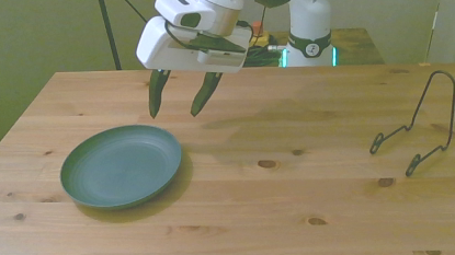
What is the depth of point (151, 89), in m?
0.712
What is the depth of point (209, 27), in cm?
65.3
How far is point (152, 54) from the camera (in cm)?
64.1
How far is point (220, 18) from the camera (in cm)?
65.1
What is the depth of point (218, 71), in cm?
75.7
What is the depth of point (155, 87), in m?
0.701
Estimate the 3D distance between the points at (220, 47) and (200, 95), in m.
0.103
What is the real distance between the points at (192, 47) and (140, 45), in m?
0.081
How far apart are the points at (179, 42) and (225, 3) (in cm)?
9.3
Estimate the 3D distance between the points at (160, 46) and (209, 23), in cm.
8.2
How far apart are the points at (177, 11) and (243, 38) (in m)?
0.155
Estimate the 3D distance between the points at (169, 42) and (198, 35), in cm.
4.9
